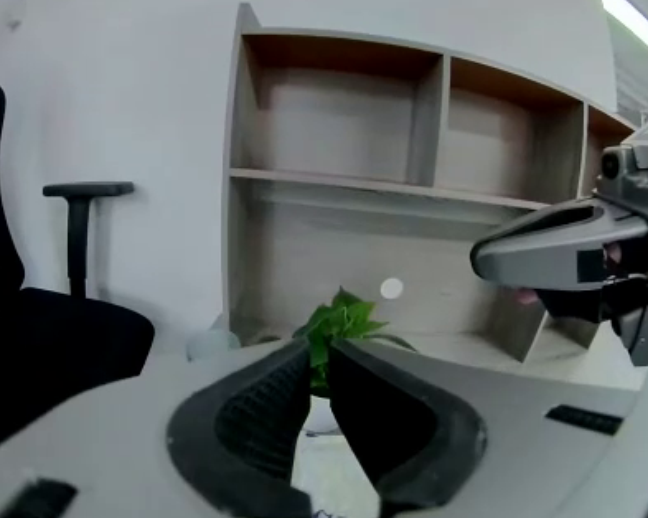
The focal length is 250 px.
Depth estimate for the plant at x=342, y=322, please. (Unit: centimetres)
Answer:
about 34 cm
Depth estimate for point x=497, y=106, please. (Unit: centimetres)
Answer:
about 40 cm
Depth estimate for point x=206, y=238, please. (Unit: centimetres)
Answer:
about 50 cm
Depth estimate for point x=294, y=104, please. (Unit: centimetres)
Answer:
about 41 cm
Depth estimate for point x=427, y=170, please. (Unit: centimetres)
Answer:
about 35 cm
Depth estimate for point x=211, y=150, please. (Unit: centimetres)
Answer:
about 44 cm
